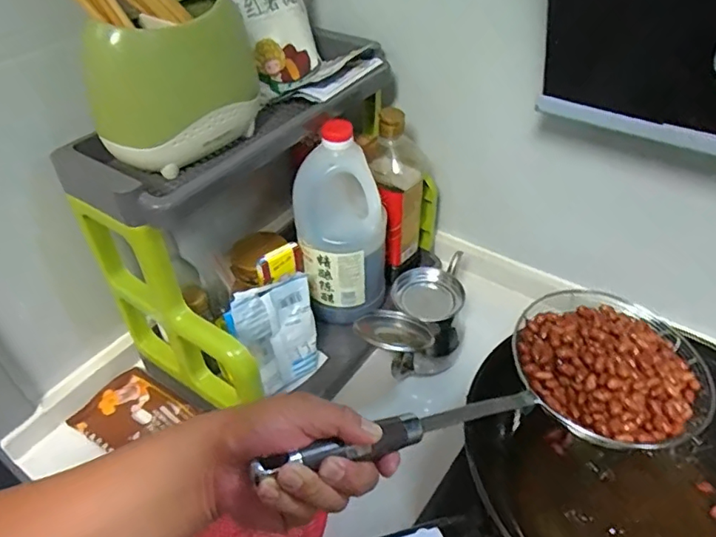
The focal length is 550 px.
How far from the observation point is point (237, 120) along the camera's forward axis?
55.7cm

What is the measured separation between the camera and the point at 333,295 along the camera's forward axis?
0.740 metres

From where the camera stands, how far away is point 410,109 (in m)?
0.813

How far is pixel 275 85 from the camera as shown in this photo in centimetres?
64.5

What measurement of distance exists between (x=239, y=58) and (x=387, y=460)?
459 mm

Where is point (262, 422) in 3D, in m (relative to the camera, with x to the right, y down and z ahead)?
(-0.061, 0.099, 0.351)

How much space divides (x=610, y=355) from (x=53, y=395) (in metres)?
0.623

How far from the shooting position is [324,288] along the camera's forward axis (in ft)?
2.408

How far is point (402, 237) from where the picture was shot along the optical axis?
2.579 ft

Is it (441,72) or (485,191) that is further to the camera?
(485,191)

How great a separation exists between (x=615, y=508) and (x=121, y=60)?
2.074ft

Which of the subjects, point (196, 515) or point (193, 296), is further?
point (193, 296)

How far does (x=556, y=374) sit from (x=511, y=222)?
46.5 centimetres

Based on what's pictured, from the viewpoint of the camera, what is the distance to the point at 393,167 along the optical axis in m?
0.724

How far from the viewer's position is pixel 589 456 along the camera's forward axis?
554 mm

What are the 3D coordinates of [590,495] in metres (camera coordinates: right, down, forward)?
(0.227, 0.222, 0.534)

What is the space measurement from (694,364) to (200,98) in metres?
0.586

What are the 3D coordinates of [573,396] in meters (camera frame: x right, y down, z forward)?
(0.188, 0.112, 0.476)

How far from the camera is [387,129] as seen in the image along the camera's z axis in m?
0.682

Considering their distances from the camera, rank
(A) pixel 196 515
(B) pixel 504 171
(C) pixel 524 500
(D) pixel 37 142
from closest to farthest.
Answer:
(A) pixel 196 515 < (C) pixel 524 500 < (D) pixel 37 142 < (B) pixel 504 171

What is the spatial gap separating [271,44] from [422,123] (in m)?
0.275

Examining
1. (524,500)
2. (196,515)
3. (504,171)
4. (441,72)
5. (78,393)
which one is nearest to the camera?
(196,515)

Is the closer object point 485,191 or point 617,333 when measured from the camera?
point 617,333
